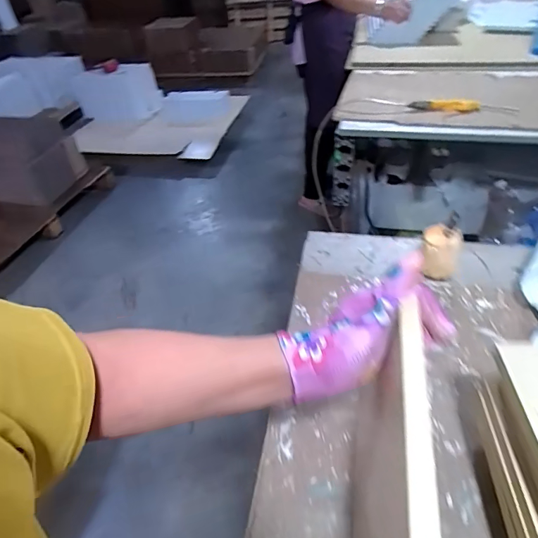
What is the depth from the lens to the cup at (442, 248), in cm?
61.5
